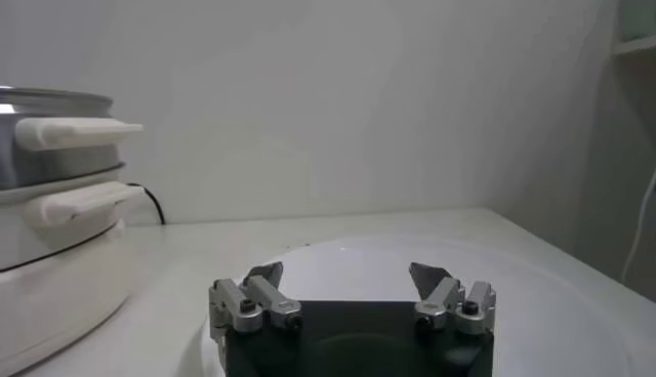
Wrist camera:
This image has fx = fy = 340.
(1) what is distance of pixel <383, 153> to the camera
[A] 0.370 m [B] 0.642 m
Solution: [B]
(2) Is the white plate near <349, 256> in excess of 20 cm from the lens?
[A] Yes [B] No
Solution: [A]
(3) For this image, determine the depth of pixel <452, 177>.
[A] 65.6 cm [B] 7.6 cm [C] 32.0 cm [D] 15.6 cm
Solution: [A]
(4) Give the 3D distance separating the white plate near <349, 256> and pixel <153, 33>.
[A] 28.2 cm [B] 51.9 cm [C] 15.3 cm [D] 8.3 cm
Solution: [B]
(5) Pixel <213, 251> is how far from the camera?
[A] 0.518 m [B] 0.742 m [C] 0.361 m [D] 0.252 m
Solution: [A]
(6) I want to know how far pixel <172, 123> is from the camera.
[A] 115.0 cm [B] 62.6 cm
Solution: [B]
